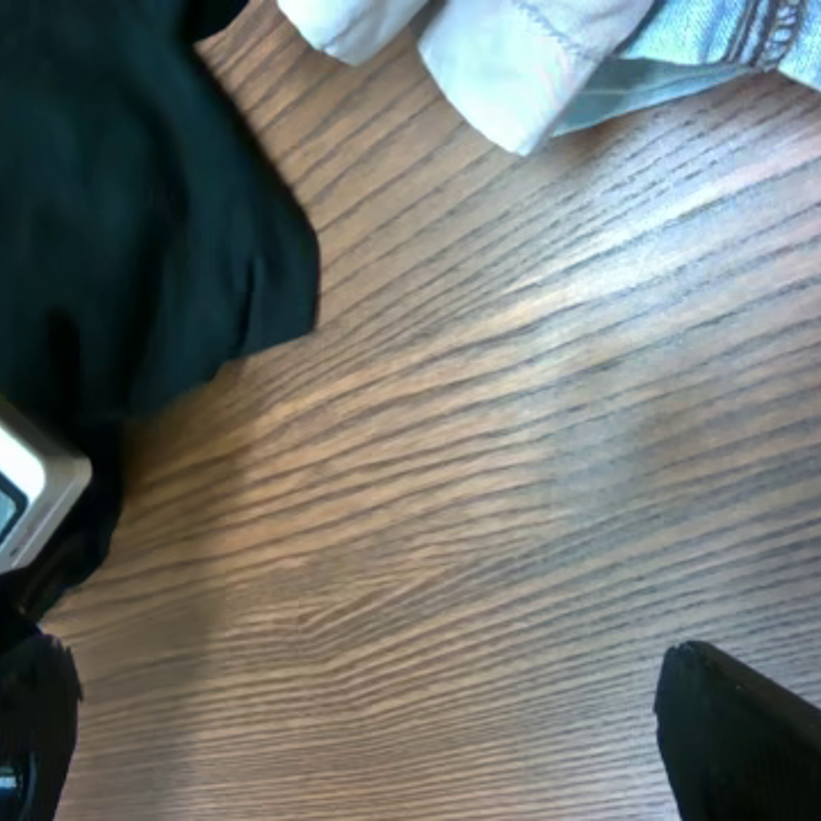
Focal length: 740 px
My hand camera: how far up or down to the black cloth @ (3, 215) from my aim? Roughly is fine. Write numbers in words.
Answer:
three centimetres up
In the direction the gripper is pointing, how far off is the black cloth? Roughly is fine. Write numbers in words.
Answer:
eighteen centimetres
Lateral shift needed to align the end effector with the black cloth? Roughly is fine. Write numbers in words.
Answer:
twelve centimetres left
